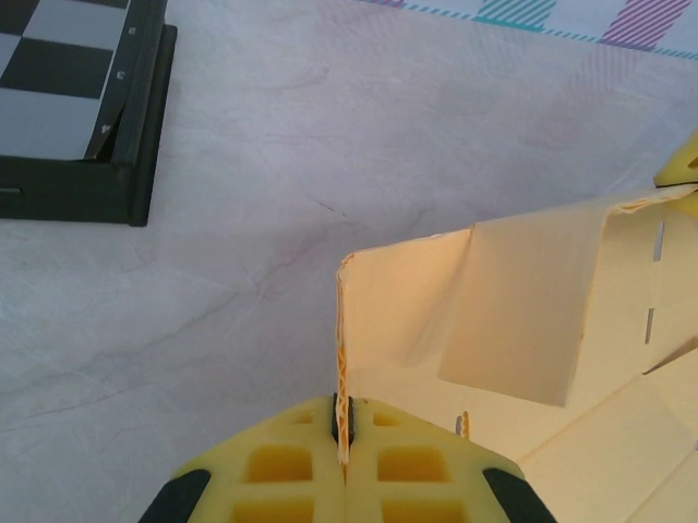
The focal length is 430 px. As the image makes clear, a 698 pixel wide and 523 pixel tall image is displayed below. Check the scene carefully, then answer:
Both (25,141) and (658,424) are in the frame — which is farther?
(658,424)

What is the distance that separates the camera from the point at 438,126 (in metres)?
0.31

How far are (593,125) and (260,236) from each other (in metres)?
0.32

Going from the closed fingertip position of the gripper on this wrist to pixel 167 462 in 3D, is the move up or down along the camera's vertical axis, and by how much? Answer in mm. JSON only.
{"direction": "down", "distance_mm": 38}

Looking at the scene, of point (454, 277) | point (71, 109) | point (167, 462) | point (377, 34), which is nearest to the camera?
point (454, 277)

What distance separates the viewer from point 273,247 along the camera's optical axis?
218 mm

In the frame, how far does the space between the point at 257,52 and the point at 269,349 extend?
23.1 centimetres

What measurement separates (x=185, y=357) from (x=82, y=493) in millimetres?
56

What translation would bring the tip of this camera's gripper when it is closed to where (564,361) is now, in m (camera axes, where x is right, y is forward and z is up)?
(0.050, 0.004, 0.013)

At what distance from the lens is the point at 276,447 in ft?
0.23

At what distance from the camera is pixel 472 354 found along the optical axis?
122 mm

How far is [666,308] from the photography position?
201mm

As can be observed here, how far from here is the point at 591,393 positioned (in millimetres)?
188

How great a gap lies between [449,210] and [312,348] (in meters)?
0.13

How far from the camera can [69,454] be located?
0.488ft

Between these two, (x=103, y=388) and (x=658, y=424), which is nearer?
(x=103, y=388)

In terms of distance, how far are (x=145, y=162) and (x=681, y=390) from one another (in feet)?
0.99

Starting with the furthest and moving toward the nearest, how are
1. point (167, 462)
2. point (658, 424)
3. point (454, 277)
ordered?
point (658, 424) → point (167, 462) → point (454, 277)

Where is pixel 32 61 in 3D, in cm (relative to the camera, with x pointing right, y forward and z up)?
(-14.3, 19.5, 9.3)

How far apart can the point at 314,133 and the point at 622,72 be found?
379 mm

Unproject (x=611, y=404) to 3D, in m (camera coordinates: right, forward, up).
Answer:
(0.124, 0.196, -0.066)

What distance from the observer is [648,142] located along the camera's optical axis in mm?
378

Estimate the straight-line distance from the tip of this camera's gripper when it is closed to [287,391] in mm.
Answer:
92

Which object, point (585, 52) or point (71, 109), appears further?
point (585, 52)

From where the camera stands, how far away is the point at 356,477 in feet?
0.20

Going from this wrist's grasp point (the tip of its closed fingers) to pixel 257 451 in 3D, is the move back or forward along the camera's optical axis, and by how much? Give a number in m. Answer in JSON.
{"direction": "back", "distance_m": 0.025}

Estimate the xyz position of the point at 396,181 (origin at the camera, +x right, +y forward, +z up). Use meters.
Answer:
(0.034, 0.269, 0.051)
